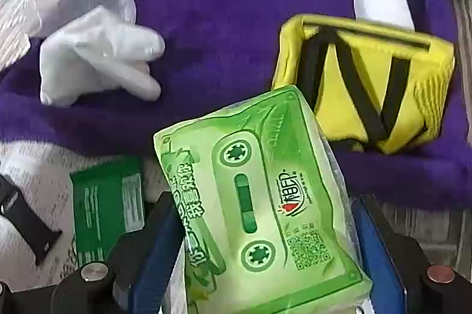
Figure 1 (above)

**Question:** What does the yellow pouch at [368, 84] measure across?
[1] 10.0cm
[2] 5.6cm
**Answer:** [1]

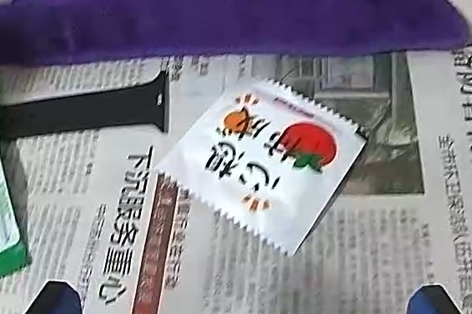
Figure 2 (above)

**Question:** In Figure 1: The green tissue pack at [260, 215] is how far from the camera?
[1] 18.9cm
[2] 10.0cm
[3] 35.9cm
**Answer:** [2]

